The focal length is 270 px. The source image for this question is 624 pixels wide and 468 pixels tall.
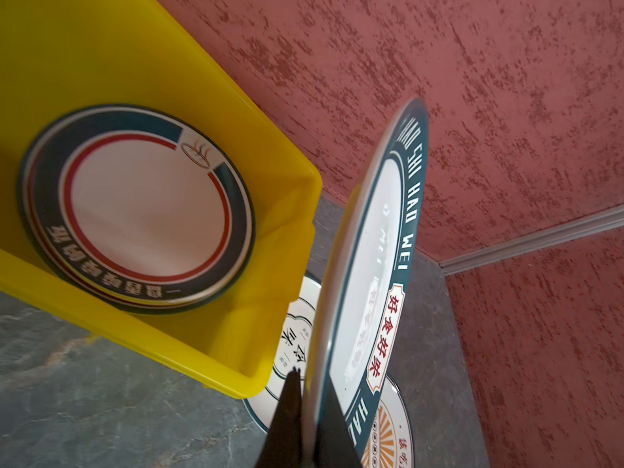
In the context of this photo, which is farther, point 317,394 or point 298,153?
point 298,153

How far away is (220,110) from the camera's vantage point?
0.292m

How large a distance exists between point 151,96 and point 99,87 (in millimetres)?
47

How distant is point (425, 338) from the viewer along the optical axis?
594 millimetres

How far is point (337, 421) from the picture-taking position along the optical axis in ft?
0.230

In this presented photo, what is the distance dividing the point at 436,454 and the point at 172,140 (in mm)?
624

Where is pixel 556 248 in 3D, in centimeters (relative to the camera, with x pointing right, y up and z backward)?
(62.8, -3.4, -69.7)

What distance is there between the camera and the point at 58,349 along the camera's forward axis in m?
0.194

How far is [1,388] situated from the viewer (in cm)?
17.1

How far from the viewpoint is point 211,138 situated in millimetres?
318

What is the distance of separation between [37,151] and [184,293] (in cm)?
14.6

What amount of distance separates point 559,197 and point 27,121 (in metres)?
0.852

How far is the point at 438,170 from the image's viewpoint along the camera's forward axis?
0.497 m

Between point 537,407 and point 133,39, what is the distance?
0.973 meters

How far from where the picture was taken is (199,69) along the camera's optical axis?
0.266 m

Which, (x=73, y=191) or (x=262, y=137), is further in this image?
(x=262, y=137)

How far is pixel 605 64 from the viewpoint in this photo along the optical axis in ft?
1.092

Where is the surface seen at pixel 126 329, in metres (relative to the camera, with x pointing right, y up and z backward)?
(-0.103, -0.049, -0.146)

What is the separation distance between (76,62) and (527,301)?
0.970m

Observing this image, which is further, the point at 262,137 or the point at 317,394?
the point at 262,137

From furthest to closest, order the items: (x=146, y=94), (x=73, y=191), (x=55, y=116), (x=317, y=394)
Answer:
(x=146, y=94) → (x=55, y=116) → (x=73, y=191) → (x=317, y=394)

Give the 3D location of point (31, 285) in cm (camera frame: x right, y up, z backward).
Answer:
(-13.5, -2.3, -12.6)

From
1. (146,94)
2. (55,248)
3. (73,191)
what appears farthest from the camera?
(146,94)
